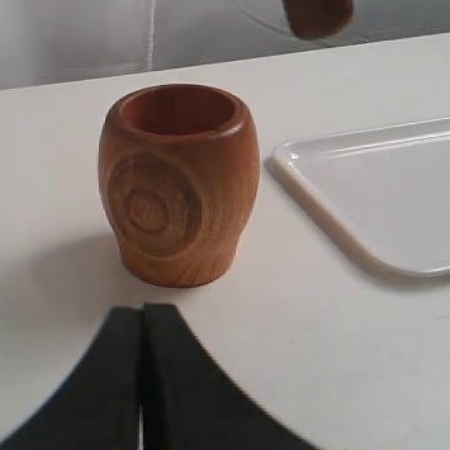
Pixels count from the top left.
**if the hand moves 13 cm straight ahead, does it still fall short of the tray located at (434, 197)
Write 1 for yes and 0 for no.**
1

**How much left-right adjustment before the fingers are lined up with the tray, in cm?**
right: 21

